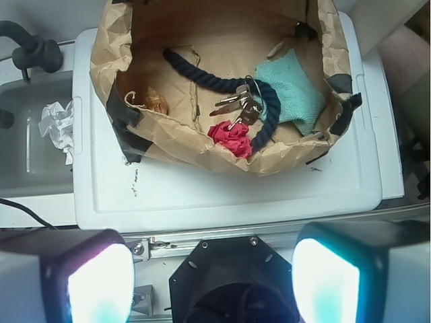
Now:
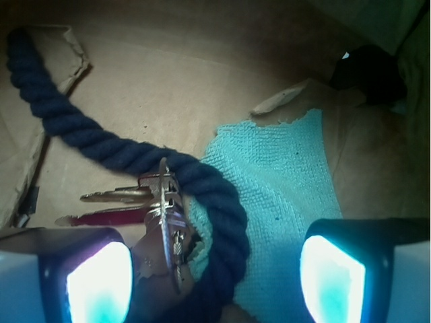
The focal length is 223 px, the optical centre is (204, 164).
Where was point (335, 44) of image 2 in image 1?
[292, 20]
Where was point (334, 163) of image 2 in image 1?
[304, 67]
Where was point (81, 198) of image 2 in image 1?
[215, 105]
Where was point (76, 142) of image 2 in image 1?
[208, 85]
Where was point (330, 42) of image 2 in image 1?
[290, 20]
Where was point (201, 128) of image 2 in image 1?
[249, 69]
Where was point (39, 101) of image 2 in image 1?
[193, 73]
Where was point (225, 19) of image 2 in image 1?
[246, 23]
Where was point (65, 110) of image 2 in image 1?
[203, 73]
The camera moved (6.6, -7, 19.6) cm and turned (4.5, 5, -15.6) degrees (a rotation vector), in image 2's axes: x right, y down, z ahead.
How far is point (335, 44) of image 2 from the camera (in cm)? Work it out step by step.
Match in image 1: (292, 20)
Lens distortion: too large to triangulate
Estimated depth ~ 11.7 cm
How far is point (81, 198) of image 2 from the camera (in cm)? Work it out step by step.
Match in image 1: (215, 105)
Lens distortion: small
Corrected for the turn = (215, 105) rotated by (-4.5, -5, 15.6) degrees = (209, 126)
Parallax in x = 209 - 81 = 128 px
Pixels from centre = 209 - 204 = 5 px
Depth = (focal length * move right - pixels from centre * move ahead) / parallax = (223 * 6.6 - 5 * 19.6) / 128 = (1471.8 - 98) / 128 = 1373.8 / 128 = 10.7 cm
